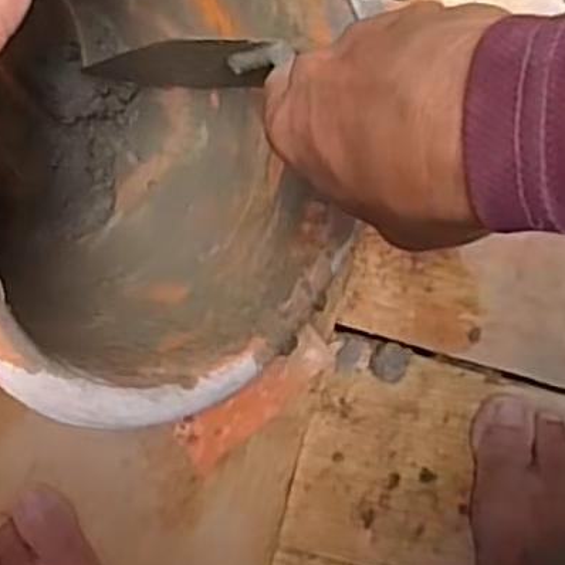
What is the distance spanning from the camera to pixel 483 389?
1.834ft

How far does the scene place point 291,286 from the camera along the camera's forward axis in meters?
0.431

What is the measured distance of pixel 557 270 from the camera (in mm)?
551

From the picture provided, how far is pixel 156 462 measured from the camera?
53.7 cm

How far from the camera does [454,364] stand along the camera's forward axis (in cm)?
56.1

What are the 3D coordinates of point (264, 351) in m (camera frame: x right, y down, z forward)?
(-0.010, 0.030, 0.414)

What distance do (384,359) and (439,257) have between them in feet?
0.230

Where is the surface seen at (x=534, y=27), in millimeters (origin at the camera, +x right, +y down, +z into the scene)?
(66, -69, 234)

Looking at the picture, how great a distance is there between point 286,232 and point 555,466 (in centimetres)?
22.3

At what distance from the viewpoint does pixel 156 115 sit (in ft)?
1.617

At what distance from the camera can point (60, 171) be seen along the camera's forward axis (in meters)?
0.485

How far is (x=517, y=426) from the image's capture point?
54.8cm

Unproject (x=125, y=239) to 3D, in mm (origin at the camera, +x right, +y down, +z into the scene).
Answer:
(-87, -24, 470)

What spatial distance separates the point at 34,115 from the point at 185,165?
0.092m

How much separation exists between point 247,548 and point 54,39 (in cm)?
32.3

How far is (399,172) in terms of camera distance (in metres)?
0.258

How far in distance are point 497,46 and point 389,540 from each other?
38.9 cm
